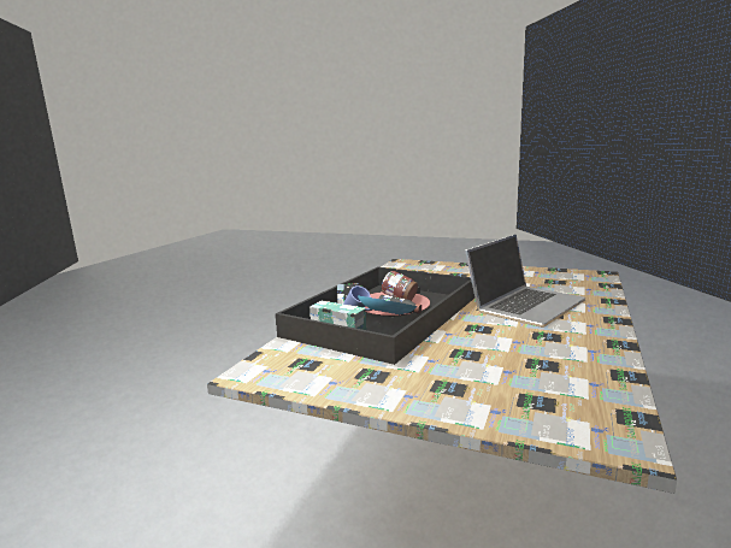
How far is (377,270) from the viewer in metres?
1.88

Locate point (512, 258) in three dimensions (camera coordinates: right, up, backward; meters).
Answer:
(0.530, 0.056, -1.730)

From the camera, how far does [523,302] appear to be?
160.0 centimetres

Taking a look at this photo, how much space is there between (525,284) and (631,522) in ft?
2.75

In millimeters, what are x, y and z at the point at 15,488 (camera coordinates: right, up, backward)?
(-1342, -822, -1800)

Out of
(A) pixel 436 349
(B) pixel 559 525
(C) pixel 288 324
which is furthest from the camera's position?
(B) pixel 559 525

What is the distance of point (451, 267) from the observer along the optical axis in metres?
2.12

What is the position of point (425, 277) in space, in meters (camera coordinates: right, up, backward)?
(0.225, -0.014, -1.782)

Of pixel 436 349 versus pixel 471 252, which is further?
pixel 471 252

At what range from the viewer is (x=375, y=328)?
1.46m

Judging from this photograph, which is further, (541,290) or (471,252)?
(541,290)

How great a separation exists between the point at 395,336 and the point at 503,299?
0.60m

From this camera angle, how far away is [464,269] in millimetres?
2095

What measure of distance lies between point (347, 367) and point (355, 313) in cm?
17.3

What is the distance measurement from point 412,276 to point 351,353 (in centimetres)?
60.2

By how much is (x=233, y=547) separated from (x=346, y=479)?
0.46 metres

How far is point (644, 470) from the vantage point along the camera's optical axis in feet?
2.64

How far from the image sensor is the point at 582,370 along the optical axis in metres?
1.16

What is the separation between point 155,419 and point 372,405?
1.61 metres

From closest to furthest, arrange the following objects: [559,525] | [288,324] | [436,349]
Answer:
[436,349] < [288,324] < [559,525]

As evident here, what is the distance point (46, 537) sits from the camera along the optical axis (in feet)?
5.12

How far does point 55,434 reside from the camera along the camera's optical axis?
2146 millimetres

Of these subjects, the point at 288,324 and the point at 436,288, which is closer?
the point at 288,324
